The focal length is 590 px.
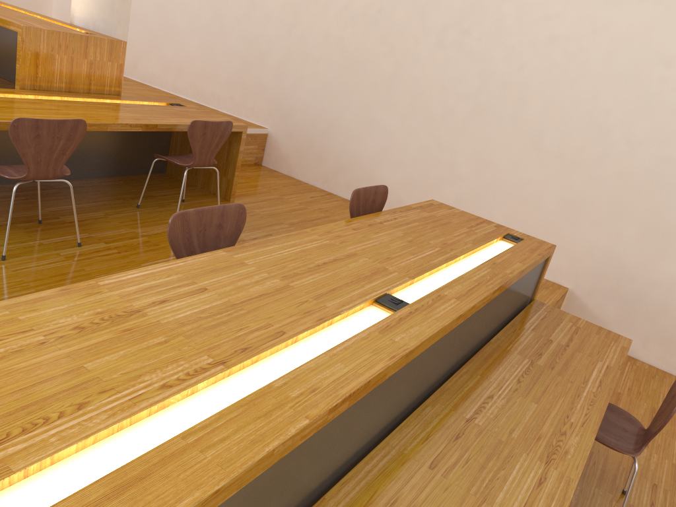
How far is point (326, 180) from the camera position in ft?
18.3

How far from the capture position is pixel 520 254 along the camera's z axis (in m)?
2.83

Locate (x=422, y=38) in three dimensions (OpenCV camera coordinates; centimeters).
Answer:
(70, -177, 483)

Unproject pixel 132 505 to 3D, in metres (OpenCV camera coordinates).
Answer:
(-0.33, 0.40, 0.93)

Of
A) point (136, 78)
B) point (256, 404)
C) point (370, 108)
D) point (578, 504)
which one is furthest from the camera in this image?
point (136, 78)

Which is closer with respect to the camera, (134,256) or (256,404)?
(256,404)

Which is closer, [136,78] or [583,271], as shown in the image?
[583,271]

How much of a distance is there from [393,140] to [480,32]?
1118mm

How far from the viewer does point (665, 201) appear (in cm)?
410

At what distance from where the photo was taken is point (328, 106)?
5421mm

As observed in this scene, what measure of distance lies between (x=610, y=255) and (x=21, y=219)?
3965 millimetres

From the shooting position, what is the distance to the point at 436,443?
1.79 meters

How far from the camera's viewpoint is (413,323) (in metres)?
1.81

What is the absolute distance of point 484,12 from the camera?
179 inches

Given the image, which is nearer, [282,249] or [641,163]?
[282,249]

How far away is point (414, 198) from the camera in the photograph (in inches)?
201

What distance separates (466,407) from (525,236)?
1.44 meters

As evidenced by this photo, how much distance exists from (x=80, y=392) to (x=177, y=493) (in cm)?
32

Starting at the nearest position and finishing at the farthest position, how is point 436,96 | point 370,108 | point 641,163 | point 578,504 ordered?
point 578,504, point 641,163, point 436,96, point 370,108

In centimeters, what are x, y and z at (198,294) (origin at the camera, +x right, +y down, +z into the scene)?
(-39, 11, 165)

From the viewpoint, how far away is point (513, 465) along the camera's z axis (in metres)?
1.78

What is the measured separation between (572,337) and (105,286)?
2199 millimetres

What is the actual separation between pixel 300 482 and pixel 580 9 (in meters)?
4.06
